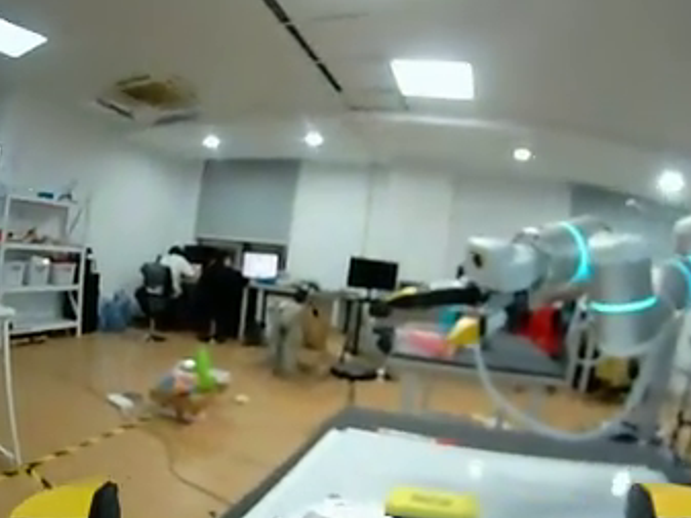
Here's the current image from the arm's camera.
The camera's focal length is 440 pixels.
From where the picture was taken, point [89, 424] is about 210.0 cm away.
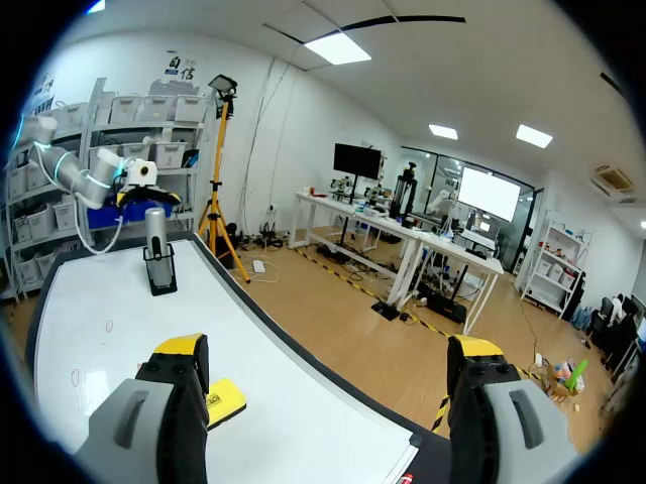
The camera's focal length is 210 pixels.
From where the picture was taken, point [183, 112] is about 120.0 cm away.
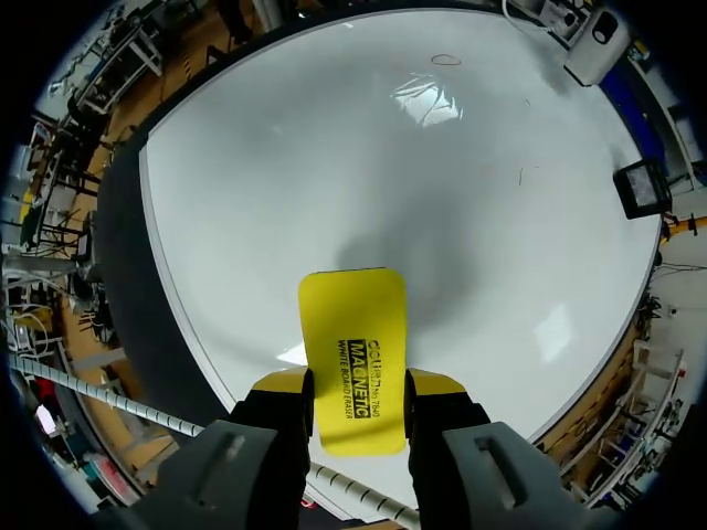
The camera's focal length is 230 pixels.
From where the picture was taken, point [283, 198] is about 17.0 cm away.
